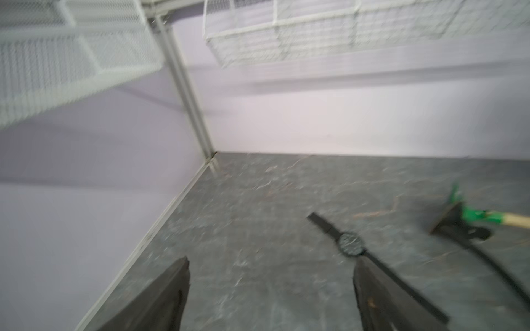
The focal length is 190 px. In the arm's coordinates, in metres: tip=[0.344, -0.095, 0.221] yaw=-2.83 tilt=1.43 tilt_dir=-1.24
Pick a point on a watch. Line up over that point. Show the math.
Watch: at (351, 243)
Going straight down, the gripper lands: below the image
Gap right in the image ≈ 0.118 m
Gap up in the image ≈ 0.141 m
Image right, in the arm's axes = (cos(yaw), sin(yaw)) = (cos(-2.83), sin(-2.83)) = (-0.952, -0.307)
Image up, in the arm's axes = (-sin(yaw), cos(yaw)) = (0.307, -0.952)
Move = gap right * image right + gap up * image up = 0.118 * (-0.952, -0.307) + 0.141 * (0.307, -0.952) = (-0.069, -0.170) m
New position = tip + move = (0.344, -0.095) + (-0.069, -0.170) = (0.275, -0.265) m
Length of the move = sqrt((-0.069)^2 + (-0.170)^2) = 0.183 m
Already lined up (within 0.02 m)? 0.183 >= 0.02, so no
